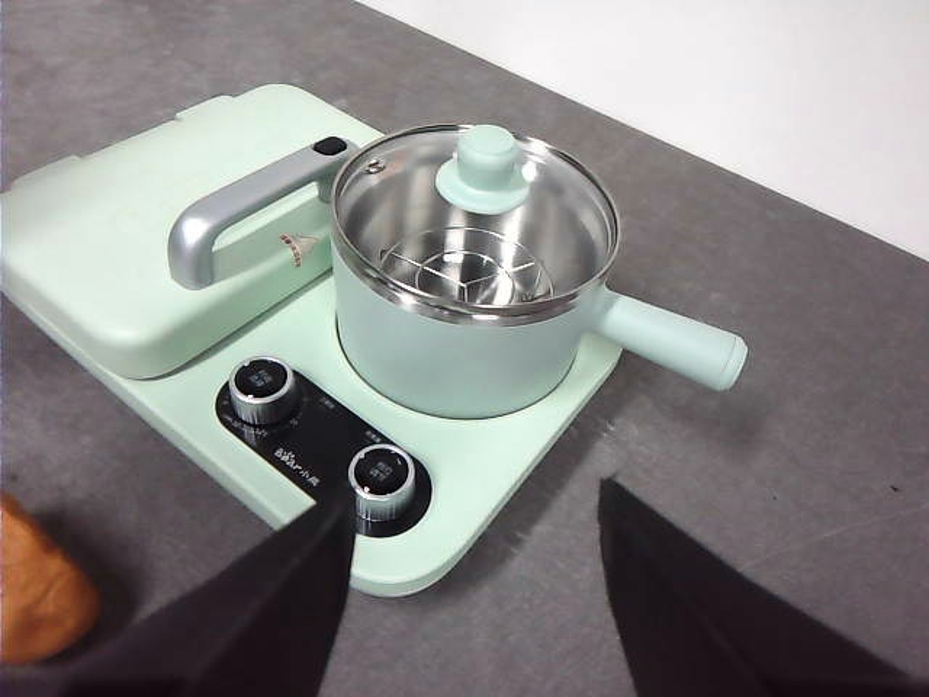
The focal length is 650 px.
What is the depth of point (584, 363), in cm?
40.9
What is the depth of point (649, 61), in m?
0.675
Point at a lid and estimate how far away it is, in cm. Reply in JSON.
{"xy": [520, 221], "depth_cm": 40.2}
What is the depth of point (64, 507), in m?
0.366
